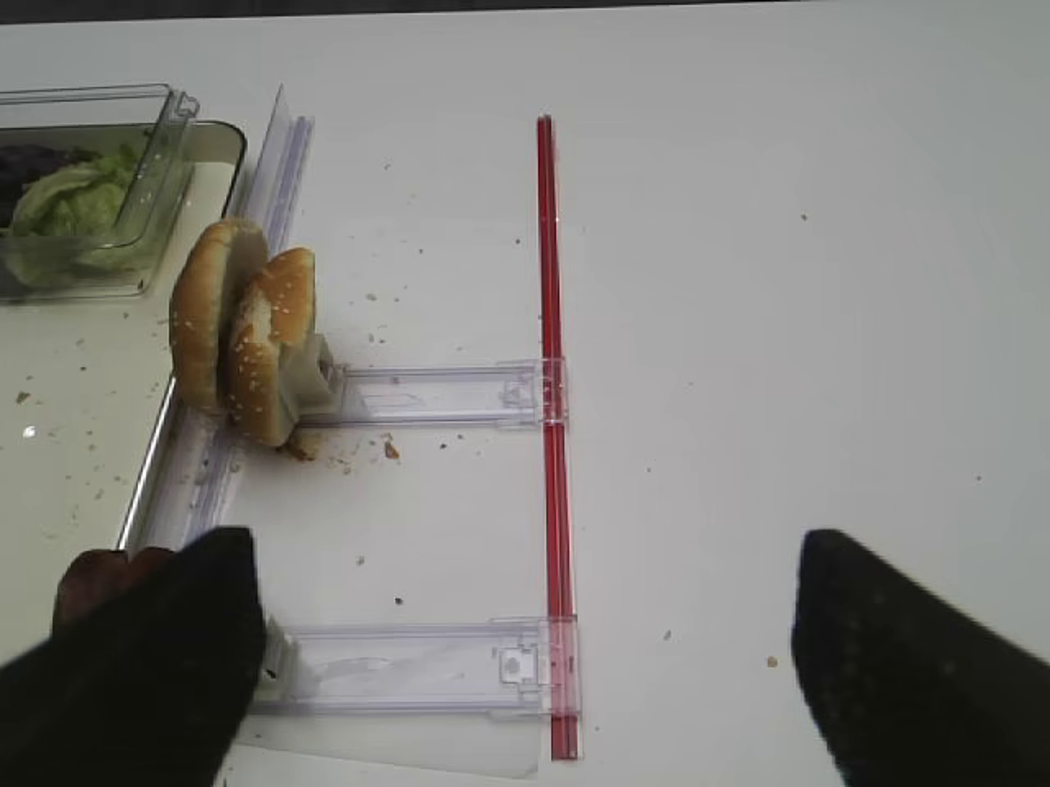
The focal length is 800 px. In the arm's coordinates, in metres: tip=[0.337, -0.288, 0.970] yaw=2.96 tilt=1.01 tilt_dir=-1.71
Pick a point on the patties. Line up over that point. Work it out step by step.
Patties: at (99, 577)
Spot straight below the gripper: below the image
Error right in the image ≈ -0.158 m
Error up in the image ≈ 0.063 m
Image right, in the arm's axes = (cos(yaw), sin(yaw)) = (cos(2.96), sin(2.96)) = (-0.984, 0.181)
Image up, in the arm's axes = (-sin(yaw), cos(yaw)) = (-0.181, -0.984)
Move = error right × image right + error up × image up = -0.158 × (-0.984, 0.181) + 0.063 × (-0.181, -0.984) = (0.144, -0.091) m
New position = tip + move = (0.337, -0.288) + (0.144, -0.091) = (0.481, -0.379) m
Length of the move = √(0.144² + (-0.091)²) = 0.170 m
Already lined up (within 0.02 m)? 0.170 ≥ 0.02, so no
